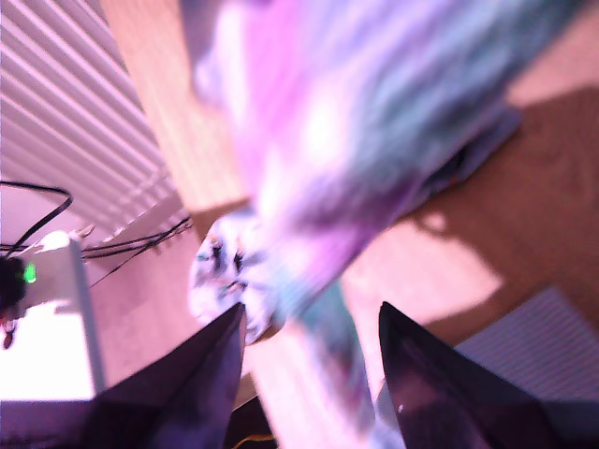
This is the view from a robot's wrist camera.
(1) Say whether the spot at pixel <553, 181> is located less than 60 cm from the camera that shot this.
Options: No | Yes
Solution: Yes
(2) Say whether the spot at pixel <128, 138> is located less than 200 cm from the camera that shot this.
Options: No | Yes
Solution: Yes
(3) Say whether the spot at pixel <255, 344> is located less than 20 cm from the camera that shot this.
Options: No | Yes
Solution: No
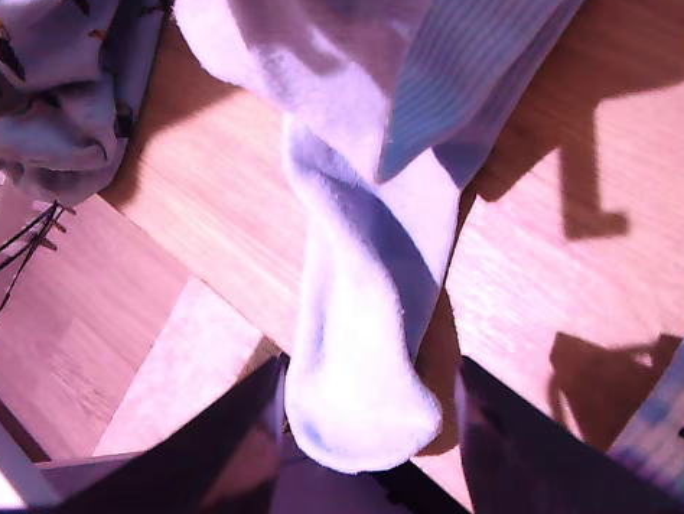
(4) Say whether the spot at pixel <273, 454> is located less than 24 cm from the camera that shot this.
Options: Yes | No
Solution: Yes
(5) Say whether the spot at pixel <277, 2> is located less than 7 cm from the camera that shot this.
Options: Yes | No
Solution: No
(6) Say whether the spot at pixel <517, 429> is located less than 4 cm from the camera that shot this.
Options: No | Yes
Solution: No
